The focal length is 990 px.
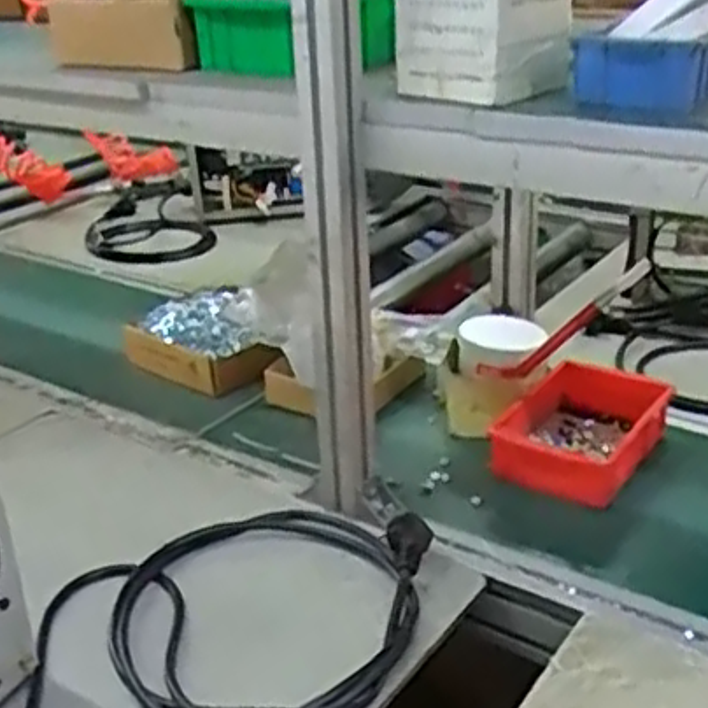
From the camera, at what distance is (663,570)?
90.2cm

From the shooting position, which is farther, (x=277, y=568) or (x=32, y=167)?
(x=32, y=167)

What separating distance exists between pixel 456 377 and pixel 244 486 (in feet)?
0.86

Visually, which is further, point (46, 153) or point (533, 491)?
point (46, 153)

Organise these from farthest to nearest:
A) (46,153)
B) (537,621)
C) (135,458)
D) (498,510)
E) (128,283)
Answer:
1. (46,153)
2. (128,283)
3. (135,458)
4. (498,510)
5. (537,621)

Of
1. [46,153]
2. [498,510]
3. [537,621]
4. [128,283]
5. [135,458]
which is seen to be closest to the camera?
[537,621]

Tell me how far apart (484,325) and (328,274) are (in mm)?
332

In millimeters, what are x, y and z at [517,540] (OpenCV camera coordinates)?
(160, 182, 965)

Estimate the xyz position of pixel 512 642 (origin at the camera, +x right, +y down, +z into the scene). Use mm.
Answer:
(144, 262, 902)

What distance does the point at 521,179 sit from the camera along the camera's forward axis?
75.4 centimetres

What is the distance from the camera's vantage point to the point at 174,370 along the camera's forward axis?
4.039ft

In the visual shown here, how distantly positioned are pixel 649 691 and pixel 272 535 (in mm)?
375

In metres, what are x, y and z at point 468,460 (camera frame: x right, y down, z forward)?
(0.123, 0.114, 1.064)

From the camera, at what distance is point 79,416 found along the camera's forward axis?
121.2cm

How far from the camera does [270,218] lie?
1.83 m

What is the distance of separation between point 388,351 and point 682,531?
40.1 cm

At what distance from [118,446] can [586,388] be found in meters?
0.53

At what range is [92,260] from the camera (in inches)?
68.12

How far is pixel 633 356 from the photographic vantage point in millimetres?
1276

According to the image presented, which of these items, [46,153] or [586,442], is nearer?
[586,442]

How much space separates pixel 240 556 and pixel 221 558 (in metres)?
0.02

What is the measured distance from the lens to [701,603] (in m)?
0.85

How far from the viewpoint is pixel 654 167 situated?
0.67 meters
